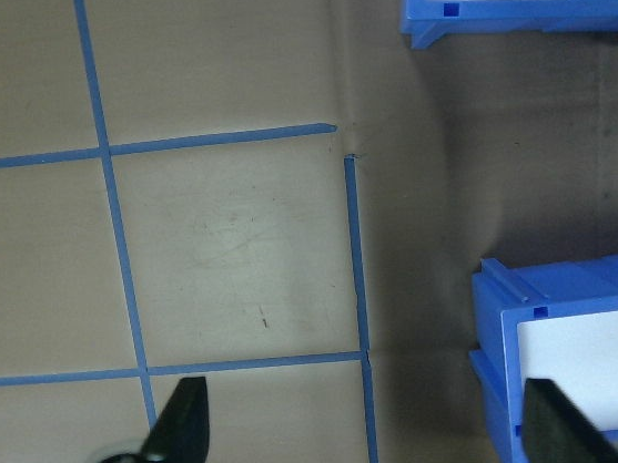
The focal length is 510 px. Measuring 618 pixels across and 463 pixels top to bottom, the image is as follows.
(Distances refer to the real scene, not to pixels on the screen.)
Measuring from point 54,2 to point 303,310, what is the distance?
383 millimetres

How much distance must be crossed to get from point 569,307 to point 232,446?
15.05 inches

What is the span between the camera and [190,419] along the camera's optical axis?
0.412ft

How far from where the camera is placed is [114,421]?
1.880 ft

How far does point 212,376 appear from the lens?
0.56 meters

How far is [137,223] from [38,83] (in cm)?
16.4

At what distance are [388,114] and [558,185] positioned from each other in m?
0.18

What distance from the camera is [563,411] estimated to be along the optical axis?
119 mm

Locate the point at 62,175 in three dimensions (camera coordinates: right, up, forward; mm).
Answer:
(-248, 56, 517)

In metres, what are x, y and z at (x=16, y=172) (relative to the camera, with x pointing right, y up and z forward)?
(-0.295, 0.060, 0.519)

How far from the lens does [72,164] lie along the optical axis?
514 millimetres

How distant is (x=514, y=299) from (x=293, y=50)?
29.5 cm

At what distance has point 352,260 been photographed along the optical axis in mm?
519

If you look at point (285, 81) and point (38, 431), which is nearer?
point (285, 81)

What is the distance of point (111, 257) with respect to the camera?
0.53 metres

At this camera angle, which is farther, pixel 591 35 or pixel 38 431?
pixel 38 431

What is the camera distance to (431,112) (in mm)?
484

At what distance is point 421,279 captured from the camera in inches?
20.45

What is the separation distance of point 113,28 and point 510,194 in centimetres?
41.2

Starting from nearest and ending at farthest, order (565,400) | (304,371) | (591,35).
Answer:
1. (565,400)
2. (591,35)
3. (304,371)

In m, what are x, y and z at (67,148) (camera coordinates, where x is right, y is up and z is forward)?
(-0.241, 0.082, 0.511)

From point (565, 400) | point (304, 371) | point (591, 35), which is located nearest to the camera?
point (565, 400)

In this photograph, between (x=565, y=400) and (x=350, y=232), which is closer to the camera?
(x=565, y=400)
